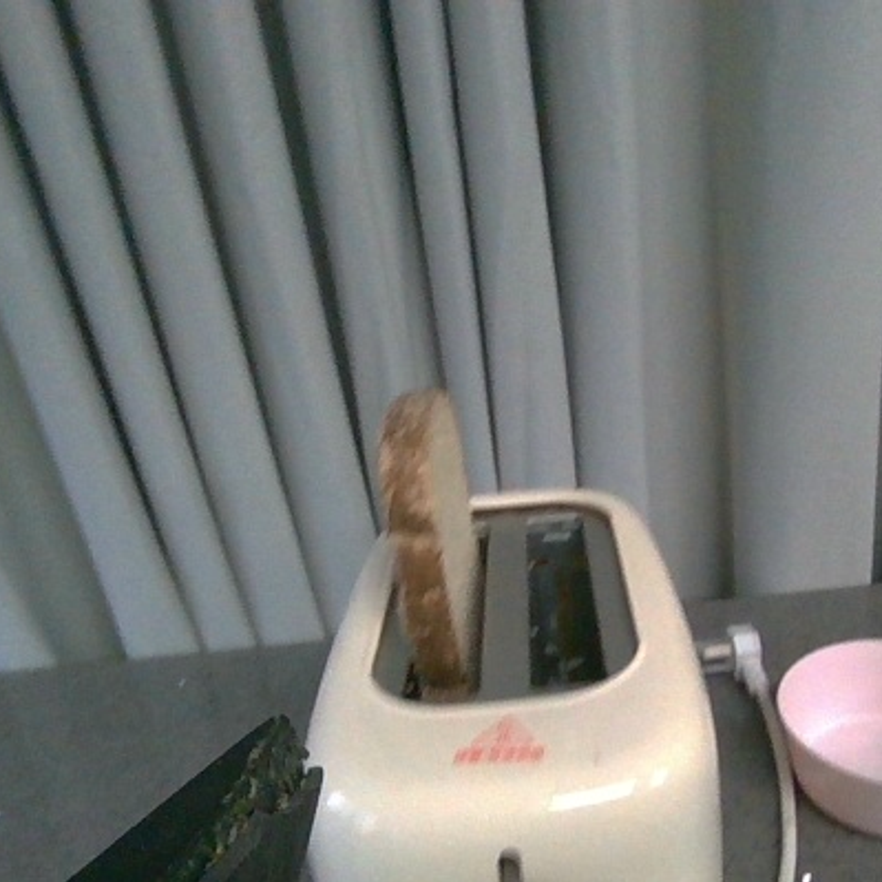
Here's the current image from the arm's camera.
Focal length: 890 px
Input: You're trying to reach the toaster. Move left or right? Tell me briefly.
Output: Going by the photo, left.
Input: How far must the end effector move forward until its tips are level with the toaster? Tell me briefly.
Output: Roughly 8.1 centimetres ahead of the tips.
